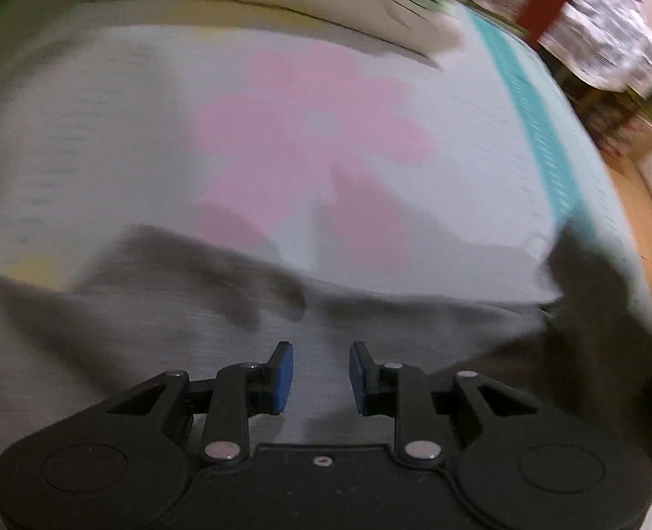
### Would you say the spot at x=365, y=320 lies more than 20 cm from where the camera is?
yep

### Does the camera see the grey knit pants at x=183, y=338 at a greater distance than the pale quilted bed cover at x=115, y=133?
nope

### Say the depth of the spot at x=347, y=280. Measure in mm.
266

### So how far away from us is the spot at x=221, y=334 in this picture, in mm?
221

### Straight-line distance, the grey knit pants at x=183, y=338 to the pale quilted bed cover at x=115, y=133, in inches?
8.5

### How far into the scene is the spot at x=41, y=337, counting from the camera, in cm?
16.9

